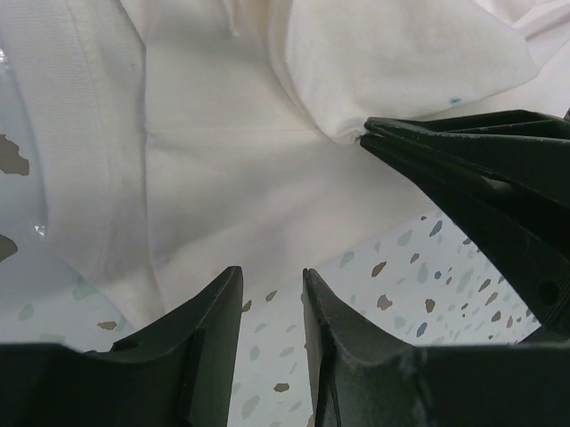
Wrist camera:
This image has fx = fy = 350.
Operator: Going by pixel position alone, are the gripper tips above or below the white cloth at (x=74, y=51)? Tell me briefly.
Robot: In the image, the gripper tips are below the white cloth at (x=74, y=51).
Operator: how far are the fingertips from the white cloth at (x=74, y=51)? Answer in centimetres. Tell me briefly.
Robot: 11.6 cm, roughly.
